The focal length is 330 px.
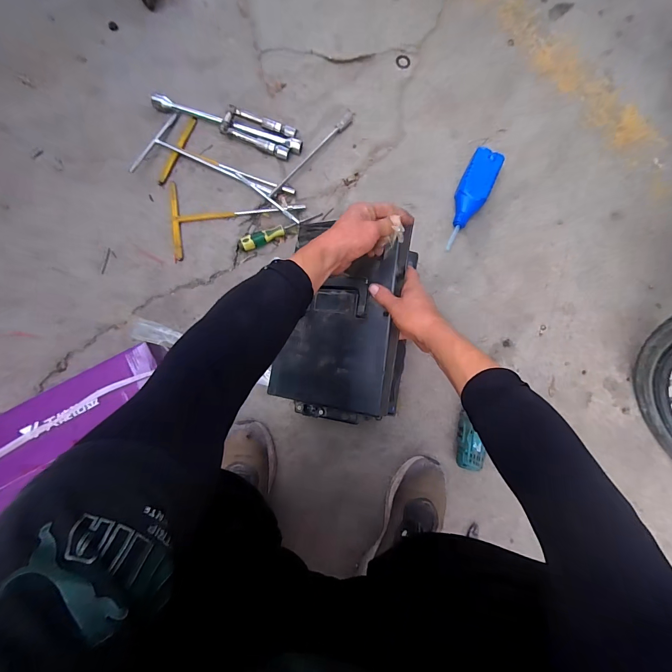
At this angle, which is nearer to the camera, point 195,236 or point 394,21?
point 195,236

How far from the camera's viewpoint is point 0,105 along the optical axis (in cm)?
71.1

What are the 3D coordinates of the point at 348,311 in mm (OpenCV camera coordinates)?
(19, -39, 523)

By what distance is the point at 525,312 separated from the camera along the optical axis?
721 mm

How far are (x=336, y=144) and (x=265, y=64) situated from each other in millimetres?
267

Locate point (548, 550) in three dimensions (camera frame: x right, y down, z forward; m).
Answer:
(0.161, 0.162, 0.247)

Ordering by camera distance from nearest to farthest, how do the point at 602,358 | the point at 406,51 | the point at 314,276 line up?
the point at 314,276 < the point at 602,358 < the point at 406,51

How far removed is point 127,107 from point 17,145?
0.804 feet

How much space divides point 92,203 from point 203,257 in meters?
0.262

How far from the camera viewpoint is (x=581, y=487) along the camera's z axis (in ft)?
0.845

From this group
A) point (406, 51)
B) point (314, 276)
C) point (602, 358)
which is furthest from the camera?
point (406, 51)

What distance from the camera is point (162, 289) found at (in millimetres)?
687

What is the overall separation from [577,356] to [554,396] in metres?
0.106

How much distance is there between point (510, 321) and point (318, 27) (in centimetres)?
82.3

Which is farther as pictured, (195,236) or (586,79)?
(586,79)

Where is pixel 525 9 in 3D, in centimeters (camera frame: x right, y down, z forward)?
(47.8, -82.4, 82.5)

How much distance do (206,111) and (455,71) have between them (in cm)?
60.2

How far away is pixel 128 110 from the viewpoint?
0.718 m

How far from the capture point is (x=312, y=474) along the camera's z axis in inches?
25.81

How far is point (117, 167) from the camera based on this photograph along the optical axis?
27.48 inches

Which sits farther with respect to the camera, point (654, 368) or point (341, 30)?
point (341, 30)

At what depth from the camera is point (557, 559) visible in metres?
0.240

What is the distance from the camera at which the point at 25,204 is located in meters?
0.691
